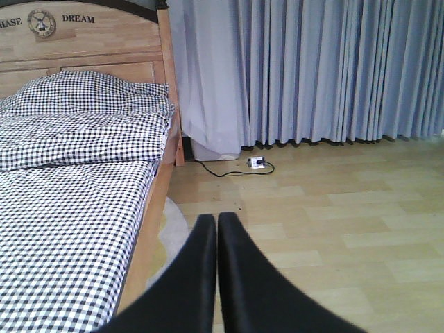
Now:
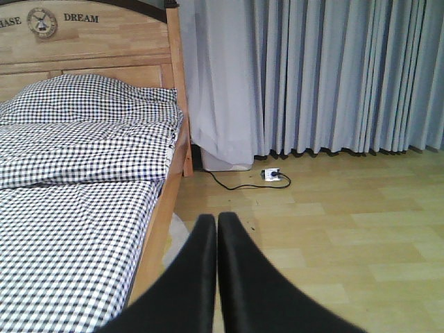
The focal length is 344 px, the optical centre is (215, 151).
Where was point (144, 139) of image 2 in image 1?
[141, 125]
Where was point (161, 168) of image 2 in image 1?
[157, 149]
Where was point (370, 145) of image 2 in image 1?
[346, 135]
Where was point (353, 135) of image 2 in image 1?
[331, 126]
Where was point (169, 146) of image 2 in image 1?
[163, 133]
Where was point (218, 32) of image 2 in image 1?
[206, 32]
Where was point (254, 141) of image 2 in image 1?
[241, 133]
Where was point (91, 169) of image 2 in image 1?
[95, 151]
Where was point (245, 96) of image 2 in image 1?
[231, 90]
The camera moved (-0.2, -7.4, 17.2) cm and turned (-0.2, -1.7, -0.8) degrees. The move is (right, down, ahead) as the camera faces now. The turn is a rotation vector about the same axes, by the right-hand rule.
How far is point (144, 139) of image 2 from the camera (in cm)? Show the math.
Match in image 1: (141, 125)
Lens distortion: small
Corrected for the turn = (141, 125) rotated by (0.2, 1.7, 0.8) degrees = (152, 123)
Disparity in y = 123 − 139 = -16 px
Pixels from centre = 123 − 151 = -28 px
Depth = (focal length × move down − pixels from centre × move ahead) / disparity = (344 × (-7.4) − (-28) × 17.2) / (-16) = (-2545.6 − (-481.6)) / (-16) = -2064 / (-16) = 129.0 cm
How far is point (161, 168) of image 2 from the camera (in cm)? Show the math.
Match in image 1: (157, 149)
Lens distortion: small
Corrected for the turn = (157, 149) rotated by (0.2, 1.7, 0.8) degrees = (167, 147)
Disparity in y = 147 − 168 = -21 px
Pixels from centre = 147 − 151 = -4 px
Depth = (focal length × move down − pixels from centre × move ahead) / disparity = (344 × (-7.4) − (-4) × 17.2) / (-21) = (-2545.6 − (-68.8)) / (-21) = -2476.8 / (-21) = 117.9 cm
